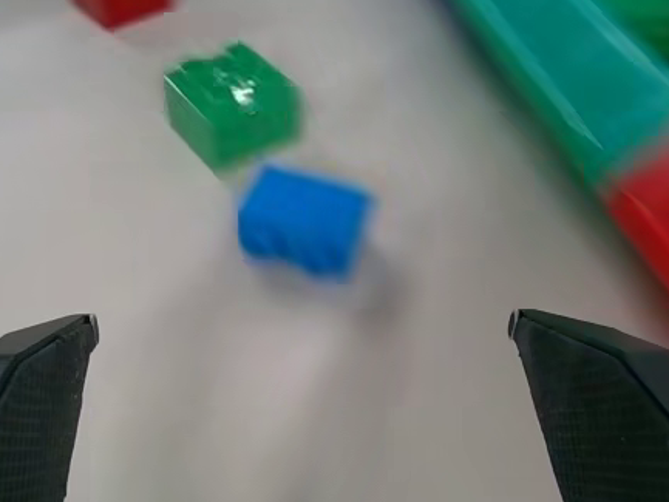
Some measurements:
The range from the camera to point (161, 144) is 19.6 centimeters.
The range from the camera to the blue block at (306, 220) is 16.0 centimeters.
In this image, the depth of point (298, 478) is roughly 12.6 centimeters.
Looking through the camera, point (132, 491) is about 11.7 centimeters away.
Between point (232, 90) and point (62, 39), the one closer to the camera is point (232, 90).
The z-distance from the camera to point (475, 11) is 19.9 centimeters.
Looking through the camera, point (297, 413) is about 13.6 centimeters away.
